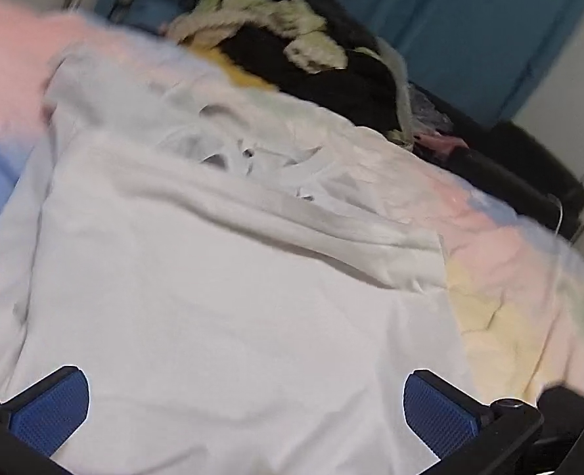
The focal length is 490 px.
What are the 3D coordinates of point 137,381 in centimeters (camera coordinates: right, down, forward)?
(-7.6, 7.1, 22.8)

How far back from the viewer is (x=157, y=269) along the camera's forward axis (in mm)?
297

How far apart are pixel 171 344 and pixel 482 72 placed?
1.99m

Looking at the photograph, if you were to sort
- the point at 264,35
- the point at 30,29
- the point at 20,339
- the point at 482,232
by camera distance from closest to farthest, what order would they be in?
the point at 20,339, the point at 30,29, the point at 482,232, the point at 264,35

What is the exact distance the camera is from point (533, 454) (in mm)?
85

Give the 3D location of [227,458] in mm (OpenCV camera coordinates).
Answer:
(-29, 106, 219)

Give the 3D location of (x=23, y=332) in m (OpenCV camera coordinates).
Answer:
(-0.129, 0.045, 0.210)

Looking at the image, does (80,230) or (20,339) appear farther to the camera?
(80,230)

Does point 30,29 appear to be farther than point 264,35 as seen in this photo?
No

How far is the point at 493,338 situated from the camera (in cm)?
50.0

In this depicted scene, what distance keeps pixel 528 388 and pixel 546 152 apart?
1.52 metres

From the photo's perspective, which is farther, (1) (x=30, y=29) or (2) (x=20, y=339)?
(1) (x=30, y=29)

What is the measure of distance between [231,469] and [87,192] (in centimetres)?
19.9

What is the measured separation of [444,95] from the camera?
6.336ft

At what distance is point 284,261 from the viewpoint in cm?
36.9

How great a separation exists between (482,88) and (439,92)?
0.21m

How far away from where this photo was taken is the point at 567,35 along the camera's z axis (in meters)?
1.78

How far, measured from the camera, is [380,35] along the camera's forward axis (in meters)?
1.70

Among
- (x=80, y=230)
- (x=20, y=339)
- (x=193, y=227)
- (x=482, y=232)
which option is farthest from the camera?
(x=482, y=232)

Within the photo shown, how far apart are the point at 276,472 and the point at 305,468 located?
1.9 cm

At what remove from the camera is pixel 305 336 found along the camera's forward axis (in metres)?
0.32

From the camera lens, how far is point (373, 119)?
1.35m

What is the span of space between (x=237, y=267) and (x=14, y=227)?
6.05 inches
